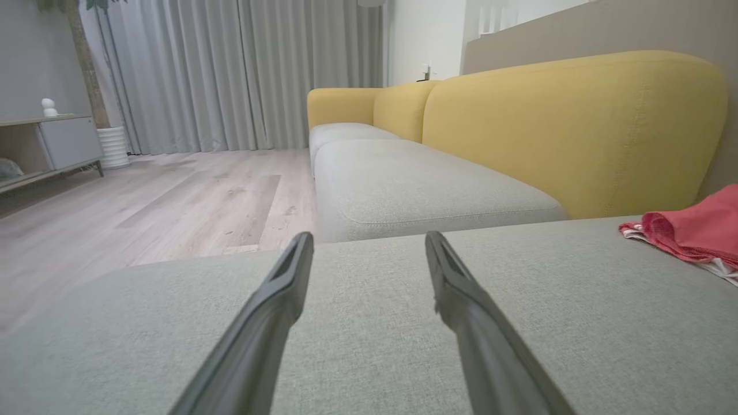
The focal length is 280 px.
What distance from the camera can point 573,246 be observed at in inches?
13.83

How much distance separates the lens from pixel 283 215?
57.35 inches

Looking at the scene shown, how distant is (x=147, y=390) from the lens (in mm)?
181

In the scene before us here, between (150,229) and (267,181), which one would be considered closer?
(150,229)

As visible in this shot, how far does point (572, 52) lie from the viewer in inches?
38.31

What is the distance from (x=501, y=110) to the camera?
92.4 centimetres

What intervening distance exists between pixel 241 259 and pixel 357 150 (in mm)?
819

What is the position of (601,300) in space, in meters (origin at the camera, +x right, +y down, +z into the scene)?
(0.214, 0.074, 0.250)

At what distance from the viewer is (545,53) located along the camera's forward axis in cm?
109.5

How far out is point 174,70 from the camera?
2.931 meters

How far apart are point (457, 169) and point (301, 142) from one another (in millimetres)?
2988

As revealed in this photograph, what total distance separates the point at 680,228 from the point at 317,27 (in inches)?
142.45

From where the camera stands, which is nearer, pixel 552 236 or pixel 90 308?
pixel 90 308

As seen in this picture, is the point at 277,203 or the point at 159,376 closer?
the point at 159,376

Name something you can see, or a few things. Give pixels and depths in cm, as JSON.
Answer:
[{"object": "backrest", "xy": [570, 133], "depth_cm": 67.4}]

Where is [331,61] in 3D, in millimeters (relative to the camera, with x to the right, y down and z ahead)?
(-432, -1833, 3234)

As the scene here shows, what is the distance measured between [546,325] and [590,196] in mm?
578

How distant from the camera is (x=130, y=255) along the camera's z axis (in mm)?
1081
